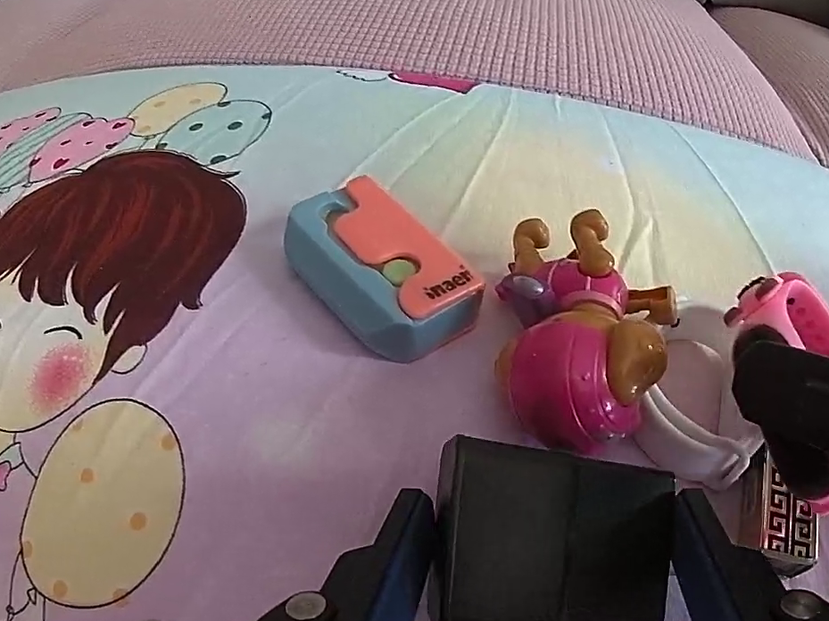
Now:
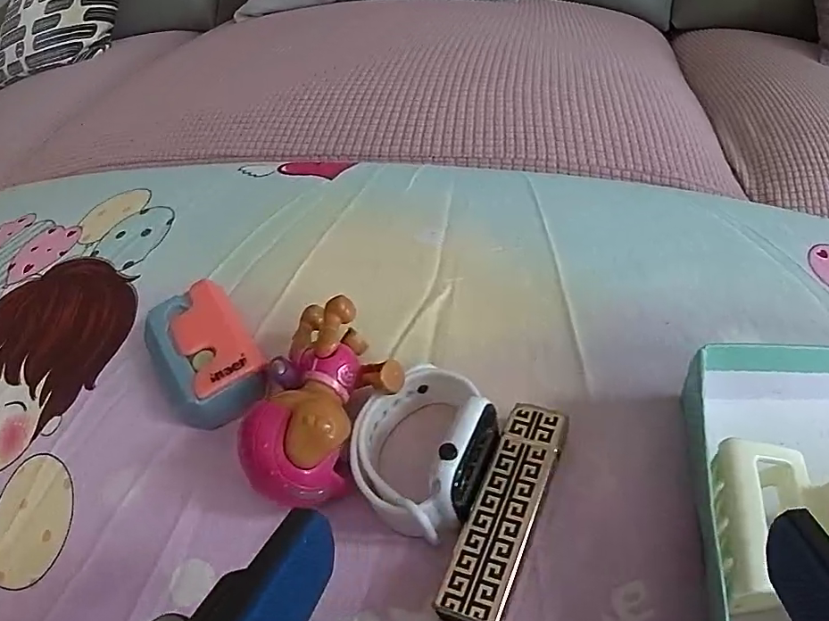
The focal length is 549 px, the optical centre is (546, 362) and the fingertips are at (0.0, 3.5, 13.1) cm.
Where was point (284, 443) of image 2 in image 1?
[607, 371]
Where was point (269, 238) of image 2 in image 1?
[415, 145]
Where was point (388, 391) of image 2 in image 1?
[666, 319]
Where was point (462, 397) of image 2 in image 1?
[712, 334]
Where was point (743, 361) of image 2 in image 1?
out of view
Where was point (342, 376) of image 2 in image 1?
[617, 300]
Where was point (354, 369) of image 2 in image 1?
[624, 294]
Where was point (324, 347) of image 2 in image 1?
[594, 265]
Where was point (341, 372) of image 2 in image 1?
[615, 295]
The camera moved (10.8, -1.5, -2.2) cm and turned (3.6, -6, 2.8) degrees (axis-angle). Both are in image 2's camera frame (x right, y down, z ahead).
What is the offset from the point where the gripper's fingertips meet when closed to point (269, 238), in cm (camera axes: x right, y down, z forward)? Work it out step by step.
In image 1: (415, 145)
Lens distortion: too large to triangulate
Estimated depth ≈ 25.8 cm
Right of the camera ≈ -14.6 cm
Down from the camera ≈ -6.5 cm
From the fingertips = (right, down, depth) - fingertips = (-14.6, -6.5, 25.8) - (0.0, 3.5, 13.1) = (-14.6, -10.0, 12.7) cm
If I closed now, would that point be between the fingertips? no
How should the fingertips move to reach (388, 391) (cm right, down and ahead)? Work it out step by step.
In image 1: (666, 319)
Lens distortion: small
Corrected for the turn = (666, 319) rotated by (-3.6, 6, -2.8) degrees = (726, 345)
Shift in x = 726 - 388 = 338 px
Pixels from centre = 726 - 546 = 180 px
Depth = (focal length · move right - pixels from centre · move ahead) / shift = (549 · 10.8 - 180 · (-2.2)) / 338 = (5929.2 - (-396)) / 338 = 6325.2 / 338 = 18.7 cm
Right of the camera = (x - centre x) · depth / focal length = (388 - 546) · 18.7 / 549 = -5.4 cm
Down from the camera = (y - centre y) · depth / focal length = (391 - 362) · 18.7 / 549 = 1.0 cm
From the fingertips = (right, down, depth) - fingertips = (-5.4, 1.0, 18.7) - (0.0, 3.5, 13.1) = (-5.4, -2.5, 5.6) cm
If I closed now, would that point be between the fingertips? no
